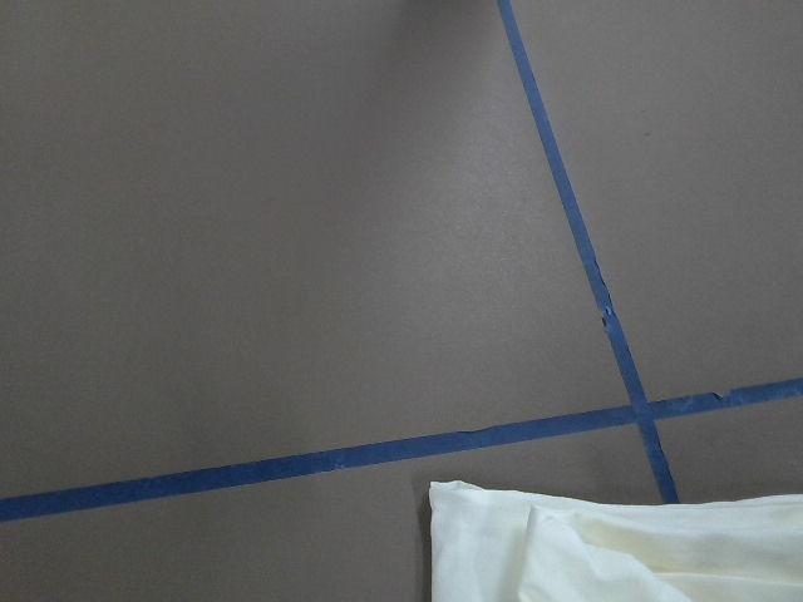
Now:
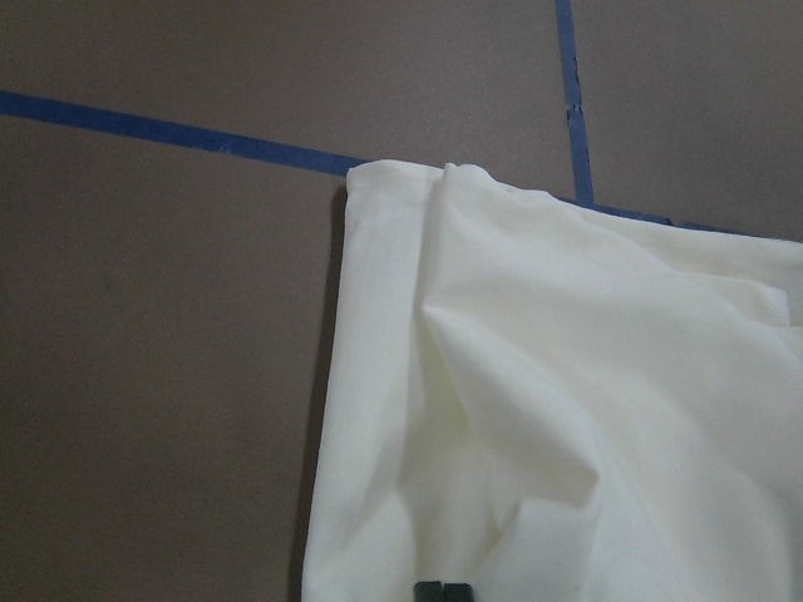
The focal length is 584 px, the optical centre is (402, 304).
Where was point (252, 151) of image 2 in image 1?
[356, 459]
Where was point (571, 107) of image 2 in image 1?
[605, 313]
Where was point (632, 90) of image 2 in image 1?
[654, 273]
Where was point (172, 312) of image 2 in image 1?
out of view
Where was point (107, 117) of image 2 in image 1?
[239, 469]
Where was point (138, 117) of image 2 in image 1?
[262, 460]
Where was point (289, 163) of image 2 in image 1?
[387, 460]
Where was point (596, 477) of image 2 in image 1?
out of view
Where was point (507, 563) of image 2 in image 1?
out of view
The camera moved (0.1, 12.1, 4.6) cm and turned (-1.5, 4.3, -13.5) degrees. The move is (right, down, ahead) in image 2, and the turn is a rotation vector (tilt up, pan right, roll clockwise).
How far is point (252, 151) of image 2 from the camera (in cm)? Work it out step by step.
Match in image 1: (356, 459)
Lens distortion: small
With the camera's turn undone = (356, 459) rotated by (1.5, -4.3, 13.5) degrees = (279, 424)
Parallax in y = 424 − 151 = 273 px
Pixels from centre = 424 − 304 = 120 px
Depth = (focal length × move down − pixels from centre × move ahead) / parallax = (584 × 12.1 − 120 × 4.6) / 273 = (7066.4 − 552) / 273 = 6514.4 / 273 = 23.9 cm
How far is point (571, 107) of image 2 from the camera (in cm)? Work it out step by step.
Match in image 1: (605, 313)
Lens distortion: small
With the camera's turn undone = (605, 313) rotated by (1.5, -4.3, 13.5) degrees = (552, 339)
Parallax in y = 339 − 107 = 232 px
Pixels from centre = 339 − 304 = 35 px
Depth = (focal length × move down − pixels from centre × move ahead) / parallax = (584 × 12.1 − 35 × 4.6) / 232 = (7066.4 − 161) / 232 = 6905.4 / 232 = 29.8 cm
